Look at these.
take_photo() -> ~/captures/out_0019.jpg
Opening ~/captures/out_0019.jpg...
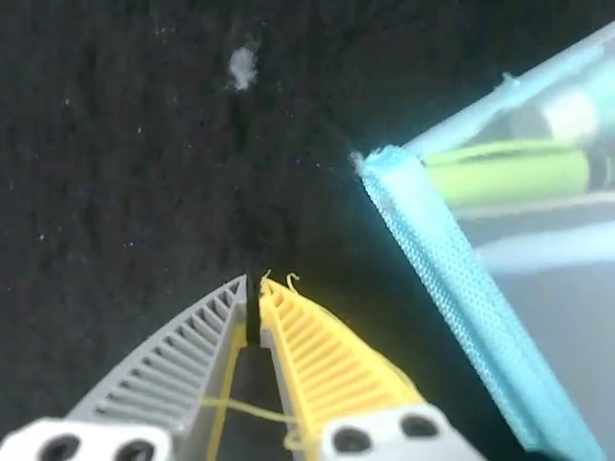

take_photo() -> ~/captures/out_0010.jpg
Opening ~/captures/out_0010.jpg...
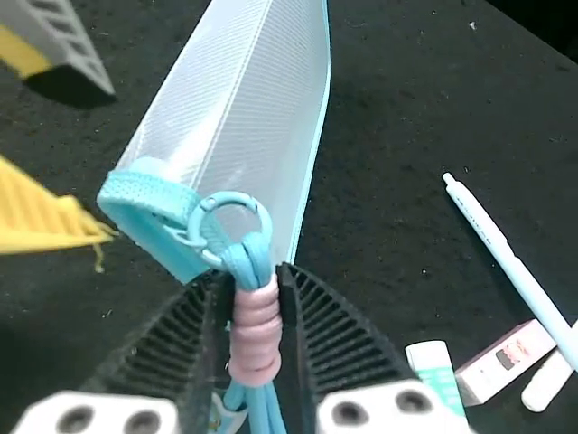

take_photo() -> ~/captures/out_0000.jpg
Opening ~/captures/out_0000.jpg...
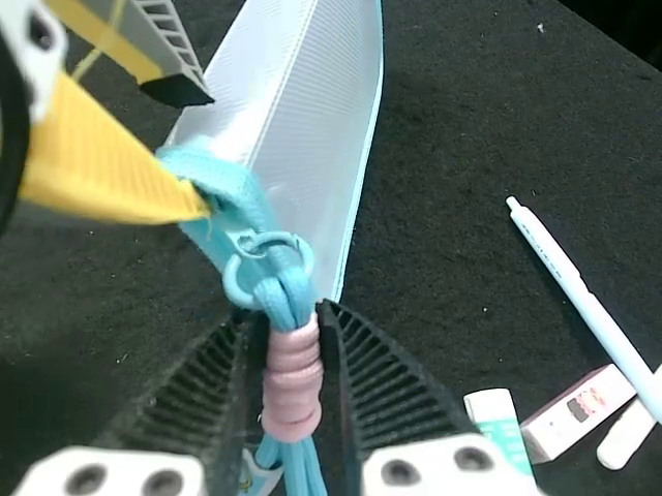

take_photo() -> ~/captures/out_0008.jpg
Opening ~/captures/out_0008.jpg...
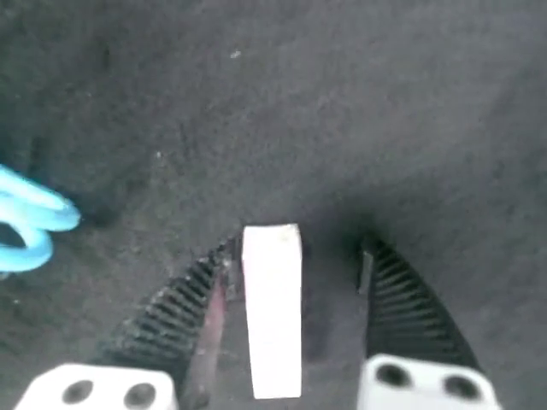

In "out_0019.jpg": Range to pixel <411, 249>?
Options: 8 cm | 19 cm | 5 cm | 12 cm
12 cm
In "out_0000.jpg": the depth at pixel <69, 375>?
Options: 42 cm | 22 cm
22 cm
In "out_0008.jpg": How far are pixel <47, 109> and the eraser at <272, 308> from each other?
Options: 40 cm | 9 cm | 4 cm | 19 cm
9 cm
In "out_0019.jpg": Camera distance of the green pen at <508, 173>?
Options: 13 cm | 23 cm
13 cm
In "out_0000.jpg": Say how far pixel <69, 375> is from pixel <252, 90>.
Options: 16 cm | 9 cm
16 cm
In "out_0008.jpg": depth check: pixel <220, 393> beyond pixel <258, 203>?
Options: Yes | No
Yes
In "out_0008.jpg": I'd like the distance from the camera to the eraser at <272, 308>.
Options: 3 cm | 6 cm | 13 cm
13 cm
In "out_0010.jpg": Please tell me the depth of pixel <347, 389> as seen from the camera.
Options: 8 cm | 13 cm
8 cm
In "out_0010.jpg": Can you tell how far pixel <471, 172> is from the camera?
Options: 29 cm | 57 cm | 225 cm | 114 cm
29 cm
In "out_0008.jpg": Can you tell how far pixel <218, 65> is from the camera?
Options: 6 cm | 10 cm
10 cm
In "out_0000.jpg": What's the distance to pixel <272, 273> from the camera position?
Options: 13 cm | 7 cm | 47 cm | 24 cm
13 cm
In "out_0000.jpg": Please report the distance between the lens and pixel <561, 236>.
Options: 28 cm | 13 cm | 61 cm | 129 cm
28 cm
